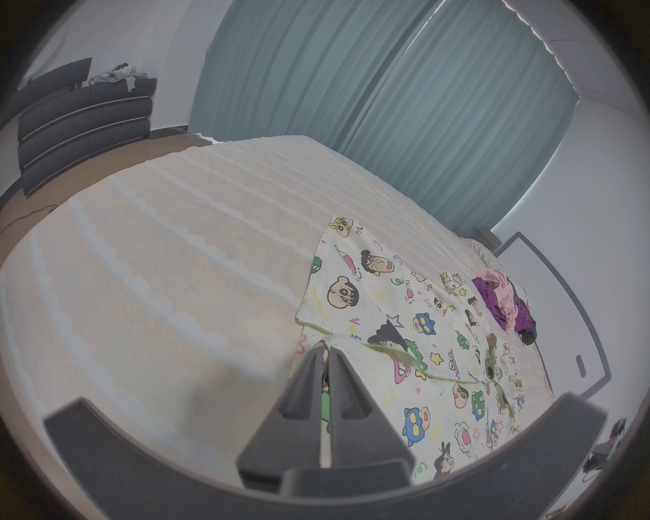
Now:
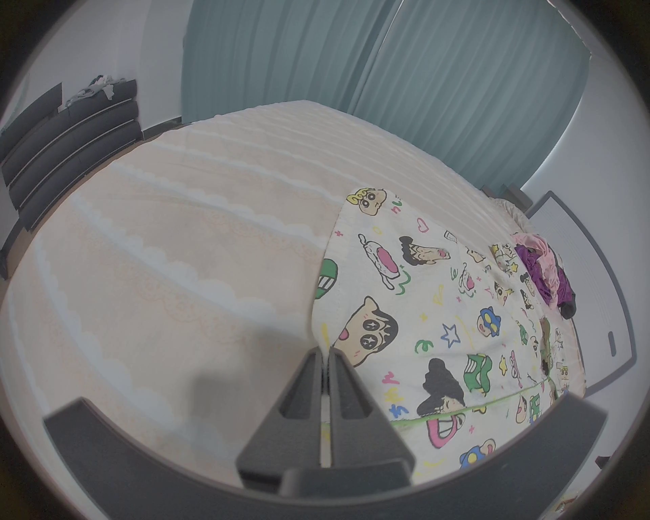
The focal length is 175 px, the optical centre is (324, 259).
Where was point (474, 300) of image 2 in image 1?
[411, 306]
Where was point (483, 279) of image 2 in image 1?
[423, 294]
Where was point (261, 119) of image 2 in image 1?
[266, 152]
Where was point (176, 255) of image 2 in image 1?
[212, 242]
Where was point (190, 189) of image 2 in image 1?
[217, 202]
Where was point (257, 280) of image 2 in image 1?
[262, 264]
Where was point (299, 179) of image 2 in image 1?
[292, 208]
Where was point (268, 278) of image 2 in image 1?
[268, 264]
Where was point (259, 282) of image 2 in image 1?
[263, 266]
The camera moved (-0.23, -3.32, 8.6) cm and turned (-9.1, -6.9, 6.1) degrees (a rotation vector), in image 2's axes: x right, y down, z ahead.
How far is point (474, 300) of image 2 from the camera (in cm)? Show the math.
Match in image 1: (411, 306)
Lens distortion: too large to triangulate
Depth by eye ≈ 16.1 cm
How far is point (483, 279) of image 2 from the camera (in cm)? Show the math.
Match in image 1: (423, 294)
Lens distortion: too large to triangulate
Depth by eye ≈ 19.1 cm
